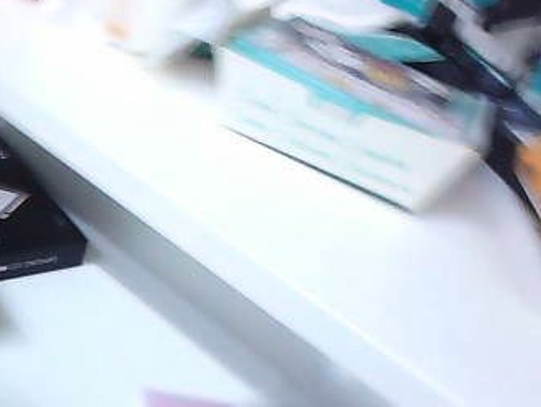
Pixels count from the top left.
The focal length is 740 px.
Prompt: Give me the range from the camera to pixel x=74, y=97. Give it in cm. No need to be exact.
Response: 34 centimetres

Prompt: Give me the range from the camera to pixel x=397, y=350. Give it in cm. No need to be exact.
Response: 26 centimetres

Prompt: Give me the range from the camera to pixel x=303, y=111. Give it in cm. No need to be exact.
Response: 34 centimetres

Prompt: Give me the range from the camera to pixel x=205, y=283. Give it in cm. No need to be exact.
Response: 47 centimetres

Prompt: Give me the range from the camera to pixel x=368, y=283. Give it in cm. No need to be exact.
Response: 29 centimetres

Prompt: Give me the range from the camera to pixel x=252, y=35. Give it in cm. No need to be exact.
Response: 36 centimetres

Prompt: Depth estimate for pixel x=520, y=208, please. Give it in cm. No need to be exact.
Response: 42 centimetres

